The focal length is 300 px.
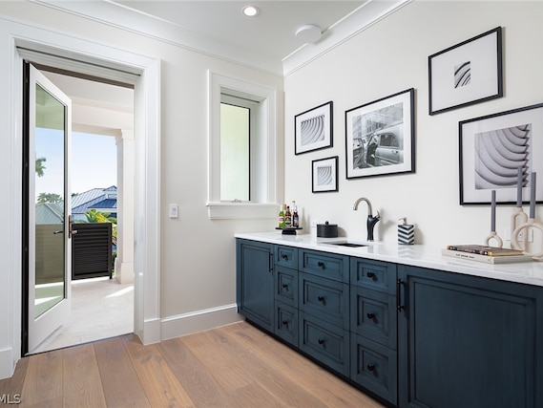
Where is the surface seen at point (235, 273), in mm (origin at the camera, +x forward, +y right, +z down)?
(3068, -379, 720)

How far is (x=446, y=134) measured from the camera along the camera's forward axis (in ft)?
6.60

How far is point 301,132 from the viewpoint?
126 inches

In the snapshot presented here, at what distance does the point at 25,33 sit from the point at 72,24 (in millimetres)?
331

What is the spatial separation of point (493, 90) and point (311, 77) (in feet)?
5.54

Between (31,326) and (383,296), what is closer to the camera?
(383,296)

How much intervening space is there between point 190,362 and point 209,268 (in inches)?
34.9

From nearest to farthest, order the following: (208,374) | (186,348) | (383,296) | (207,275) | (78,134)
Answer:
(383,296)
(208,374)
(186,348)
(207,275)
(78,134)

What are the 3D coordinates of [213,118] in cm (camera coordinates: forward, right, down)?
(290, -57, -84)

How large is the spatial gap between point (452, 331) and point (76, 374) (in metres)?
2.33

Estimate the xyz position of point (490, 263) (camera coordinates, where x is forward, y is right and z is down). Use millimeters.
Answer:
(1382, 976, 265)

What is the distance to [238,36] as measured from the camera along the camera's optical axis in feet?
9.30

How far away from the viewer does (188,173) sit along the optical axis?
109 inches

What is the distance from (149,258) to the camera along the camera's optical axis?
2.52 meters

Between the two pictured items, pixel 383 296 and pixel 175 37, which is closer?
pixel 383 296

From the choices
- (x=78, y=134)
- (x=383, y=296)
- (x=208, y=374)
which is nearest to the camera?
(x=383, y=296)

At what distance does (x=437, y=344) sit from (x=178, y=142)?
2412 millimetres

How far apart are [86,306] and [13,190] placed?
6.70 feet

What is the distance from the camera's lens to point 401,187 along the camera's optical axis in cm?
228

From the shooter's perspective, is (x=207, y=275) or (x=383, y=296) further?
(x=207, y=275)

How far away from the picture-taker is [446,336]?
142cm

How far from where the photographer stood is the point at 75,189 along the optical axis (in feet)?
18.8

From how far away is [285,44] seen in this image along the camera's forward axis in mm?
2982
